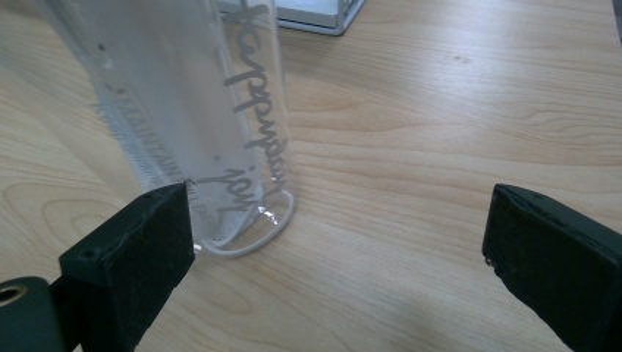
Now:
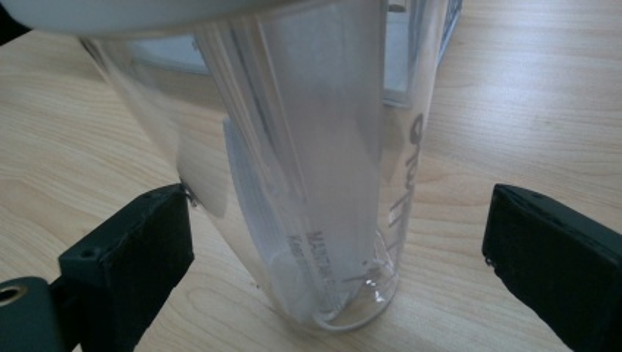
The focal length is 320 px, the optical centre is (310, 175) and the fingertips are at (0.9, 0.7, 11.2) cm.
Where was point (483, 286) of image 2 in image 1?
[379, 204]
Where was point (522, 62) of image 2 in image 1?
[443, 2]
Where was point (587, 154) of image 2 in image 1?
[487, 86]
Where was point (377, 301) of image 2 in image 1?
[273, 223]
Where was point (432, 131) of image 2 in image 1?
[347, 63]
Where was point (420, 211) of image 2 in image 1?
[324, 137]
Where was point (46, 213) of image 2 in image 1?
out of view
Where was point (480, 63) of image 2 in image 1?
[404, 2]
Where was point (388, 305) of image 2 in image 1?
[283, 225]
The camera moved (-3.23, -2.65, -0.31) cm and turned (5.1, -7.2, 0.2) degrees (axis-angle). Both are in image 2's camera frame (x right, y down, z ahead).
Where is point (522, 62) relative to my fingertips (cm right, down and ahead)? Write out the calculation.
Same point in image 1: (443, 2)
Lens distortion: small
With the camera's turn undone = (443, 2) rotated by (-5.1, 7.2, -0.2) degrees = (485, 27)
Disparity in x = 485 − 522 = -37 px
Pixels from centre = 485 − 310 = 175 px
Depth = (focal length × move right − pixels from centre × move ahead) ÷ disparity = (320 × (-3.23) − 175 × (-0.31)) ÷ (-37) = (-1033.6 − (-54.25)) ÷ (-37) = -979.35 ÷ (-37) = 26.5 cm
Right of the camera ≈ 17.8 cm
Down from the camera ≈ -9.5 cm
From the fingertips = (right, down, depth) − fingertips = (17.8, -9.5, 26.5) − (0.9, 0.7, 11.2) = (16.9, -10.2, 15.3) cm
Between the fingers? no
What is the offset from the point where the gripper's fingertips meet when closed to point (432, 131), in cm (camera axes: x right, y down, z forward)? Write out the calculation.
Same point in image 1: (347, 63)
Lens distortion: small
With the camera's turn undone = (347, 63) rotated by (-5.1, 7.2, -0.2) degrees = (387, 92)
Disparity in x = 387 − 432 = -45 px
Pixels from centre = 387 − 310 = 77 px
Depth = (focal length × move right − pixels from centre × move ahead) ÷ disparity = (320 × (-3.23) − 77 × (-0.31)) ÷ (-45) = (-1033.6 − (-23.87)) ÷ (-45) = -1009.73 ÷ (-45) = 22.4 cm
Right of the camera = (x − centre x) × depth ÷ focal length = (432 − 310) × 22.4 ÷ 320 = 8.5 cm
Down from the camera = (y − centre y) × depth ÷ focal length = (131 − 175) × 22.4 ÷ 320 = -3.1 cm
From the fingertips = (right, down, depth) − fingertips = (8.5, -3.1, 22.4) − (0.9, 0.7, 11.2) = (7.6, -3.8, 11.2) cm
Between the fingers? no
